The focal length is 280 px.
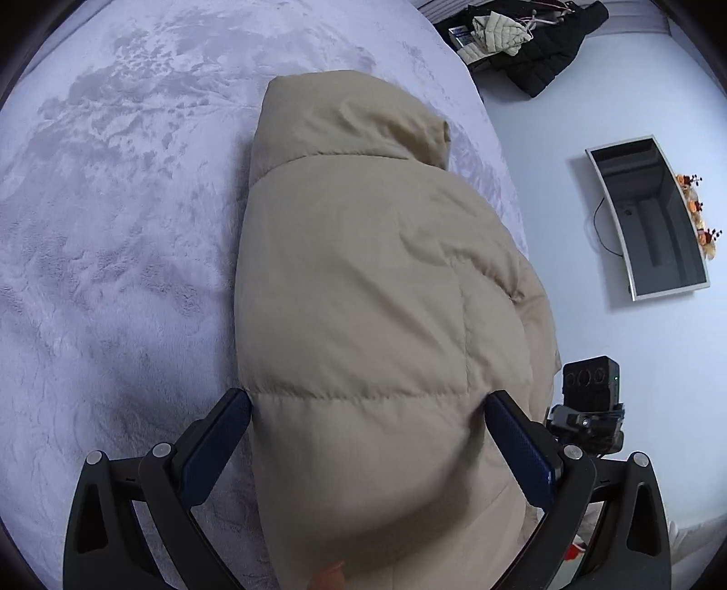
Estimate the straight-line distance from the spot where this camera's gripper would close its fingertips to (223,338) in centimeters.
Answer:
8.0

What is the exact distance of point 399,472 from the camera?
10.0 cm

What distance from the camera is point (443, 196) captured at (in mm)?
143

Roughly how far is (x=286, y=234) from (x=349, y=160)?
5.0 cm

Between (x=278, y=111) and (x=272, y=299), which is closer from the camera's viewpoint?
(x=272, y=299)

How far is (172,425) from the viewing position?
0.114m

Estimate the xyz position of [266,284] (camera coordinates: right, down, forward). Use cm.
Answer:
(-4.1, -1.1, 11.7)

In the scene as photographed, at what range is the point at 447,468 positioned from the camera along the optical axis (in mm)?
106

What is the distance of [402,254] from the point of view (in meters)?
0.121

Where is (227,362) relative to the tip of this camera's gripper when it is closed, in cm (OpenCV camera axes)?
(-7.4, -0.6, 1.1)

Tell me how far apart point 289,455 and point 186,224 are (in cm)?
13.6

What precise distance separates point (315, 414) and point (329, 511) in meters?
0.044

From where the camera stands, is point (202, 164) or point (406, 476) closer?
point (406, 476)

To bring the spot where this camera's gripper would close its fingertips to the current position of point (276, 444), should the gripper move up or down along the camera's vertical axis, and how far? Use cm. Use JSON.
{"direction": "down", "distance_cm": 2.1}

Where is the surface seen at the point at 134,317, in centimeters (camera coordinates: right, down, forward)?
(-11.8, 0.3, 11.1)

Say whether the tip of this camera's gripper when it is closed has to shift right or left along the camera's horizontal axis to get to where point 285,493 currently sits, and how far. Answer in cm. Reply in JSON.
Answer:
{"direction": "left", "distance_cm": 3.3}

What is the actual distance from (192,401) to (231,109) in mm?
212

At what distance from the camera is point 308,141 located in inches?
5.08

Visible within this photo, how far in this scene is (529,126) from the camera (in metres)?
1.163

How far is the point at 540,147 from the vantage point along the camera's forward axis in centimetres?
112.6

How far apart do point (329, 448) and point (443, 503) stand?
60 millimetres

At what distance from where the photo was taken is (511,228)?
527 millimetres

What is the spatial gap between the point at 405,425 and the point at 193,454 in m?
0.079

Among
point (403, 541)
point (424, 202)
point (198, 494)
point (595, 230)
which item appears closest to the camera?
point (198, 494)

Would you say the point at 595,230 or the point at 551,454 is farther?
the point at 595,230

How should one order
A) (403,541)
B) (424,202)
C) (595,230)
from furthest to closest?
(595,230) → (424,202) → (403,541)

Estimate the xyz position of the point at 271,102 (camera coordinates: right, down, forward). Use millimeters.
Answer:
(-60, -136, 140)
